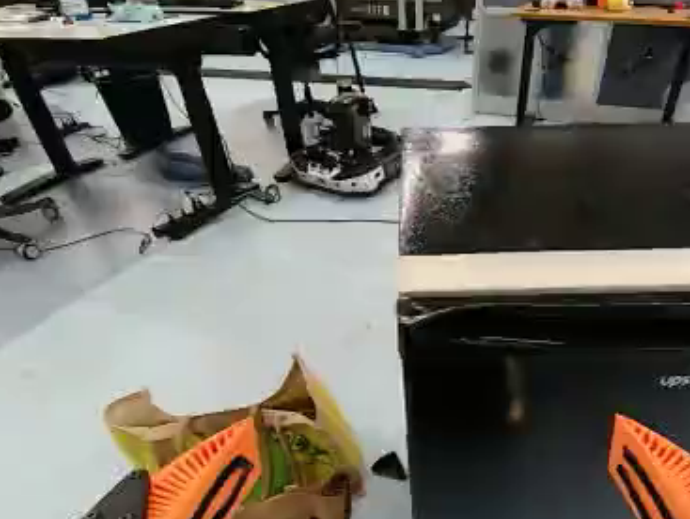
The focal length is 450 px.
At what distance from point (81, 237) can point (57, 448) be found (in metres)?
1.252

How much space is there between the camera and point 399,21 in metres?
5.036

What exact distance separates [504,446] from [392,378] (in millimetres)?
942

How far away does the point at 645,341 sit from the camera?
0.280m

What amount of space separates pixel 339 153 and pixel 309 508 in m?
1.978

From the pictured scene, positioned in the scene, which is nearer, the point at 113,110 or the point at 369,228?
the point at 369,228

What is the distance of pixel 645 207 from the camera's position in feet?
1.293

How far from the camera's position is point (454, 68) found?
13.819 ft

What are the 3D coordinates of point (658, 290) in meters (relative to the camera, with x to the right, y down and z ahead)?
(0.227, 0.020, 0.292)

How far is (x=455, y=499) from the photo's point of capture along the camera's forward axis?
0.404 metres

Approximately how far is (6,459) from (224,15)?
1477mm

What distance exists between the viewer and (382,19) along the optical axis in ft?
16.819

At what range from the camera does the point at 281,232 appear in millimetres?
2100

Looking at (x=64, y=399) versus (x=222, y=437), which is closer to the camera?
(x=222, y=437)

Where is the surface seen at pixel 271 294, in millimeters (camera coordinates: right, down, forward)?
(-254, 134, 1701)

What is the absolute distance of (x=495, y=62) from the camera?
310.6cm

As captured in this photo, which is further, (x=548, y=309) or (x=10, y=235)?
(x=10, y=235)
